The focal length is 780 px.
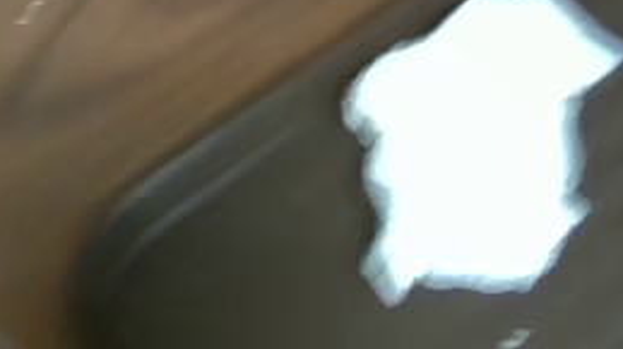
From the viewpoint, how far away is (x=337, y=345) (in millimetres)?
281

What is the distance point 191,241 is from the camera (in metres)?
0.302

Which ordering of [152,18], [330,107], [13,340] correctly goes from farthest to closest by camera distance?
[152,18] → [330,107] → [13,340]

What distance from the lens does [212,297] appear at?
0.956 feet

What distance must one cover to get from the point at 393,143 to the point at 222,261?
0.262ft

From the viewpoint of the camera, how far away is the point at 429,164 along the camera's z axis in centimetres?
30.6

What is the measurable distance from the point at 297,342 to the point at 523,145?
11.1cm

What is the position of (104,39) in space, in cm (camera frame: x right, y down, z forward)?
(-9.7, -6.3, 35.6)

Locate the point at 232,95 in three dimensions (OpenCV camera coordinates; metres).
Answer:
(-0.035, -0.034, 0.336)

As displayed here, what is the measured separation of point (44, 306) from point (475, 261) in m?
0.162

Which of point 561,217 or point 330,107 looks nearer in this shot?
point 561,217

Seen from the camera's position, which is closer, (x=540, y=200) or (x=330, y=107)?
(x=540, y=200)

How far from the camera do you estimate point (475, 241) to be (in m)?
0.295

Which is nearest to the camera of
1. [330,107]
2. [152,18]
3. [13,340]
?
[13,340]

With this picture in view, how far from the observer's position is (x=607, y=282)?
0.286 metres

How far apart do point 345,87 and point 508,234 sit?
0.086 meters

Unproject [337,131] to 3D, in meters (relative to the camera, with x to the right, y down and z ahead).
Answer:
(0.009, -0.017, 0.320)

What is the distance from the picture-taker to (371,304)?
0.941 feet

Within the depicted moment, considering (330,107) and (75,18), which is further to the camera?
(75,18)

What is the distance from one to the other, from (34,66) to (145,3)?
0.198 feet

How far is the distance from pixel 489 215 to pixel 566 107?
5.4 centimetres

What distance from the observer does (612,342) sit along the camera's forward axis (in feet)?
0.909

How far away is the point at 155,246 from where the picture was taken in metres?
0.302
